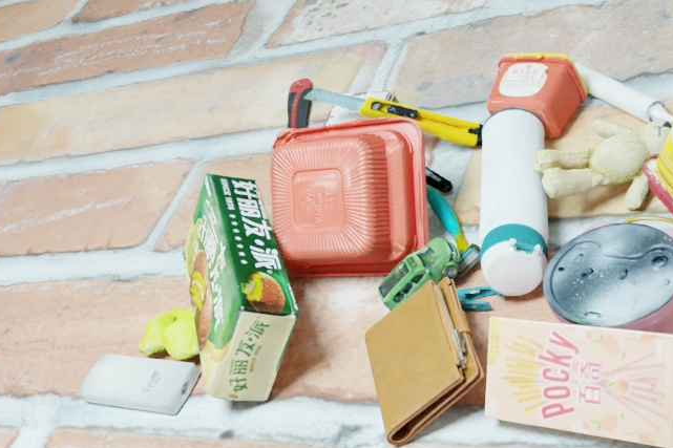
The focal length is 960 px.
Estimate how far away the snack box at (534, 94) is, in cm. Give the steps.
Edges: (489, 94), (588, 94)
Real size across the line of sight: about 10.9 cm
Apparent size = 588 - 489 = 99 px
Distance from the camera = focal length * real size / apparent size = 960 * 10.9 / 99 = 105.7 cm
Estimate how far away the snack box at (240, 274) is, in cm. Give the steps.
Edges: (224, 175), (257, 401)
Real size across the line of sight: about 23.4 cm
Apparent size = sqrt((257 - 224)^2 + (401 - 175)^2) = 228 px
Distance from the camera = focal length * real size / apparent size = 960 * 23.4 / 228 = 98.5 cm
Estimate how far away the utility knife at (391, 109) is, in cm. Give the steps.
Edges: (305, 91), (480, 136)
Real size across the line of sight: about 20.4 cm
Apparent size = sqrt((480 - 305)^2 + (136 - 91)^2) = 181 px
Distance from the camera = focal length * real size / apparent size = 960 * 20.4 / 181 = 108.2 cm
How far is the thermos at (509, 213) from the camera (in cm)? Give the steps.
Edges: (513, 108), (513, 296)
Real size across the line of sight: about 18.7 cm
Apparent size = 296 - 108 = 188 px
Distance from the camera = focal length * real size / apparent size = 960 * 18.7 / 188 = 95.5 cm
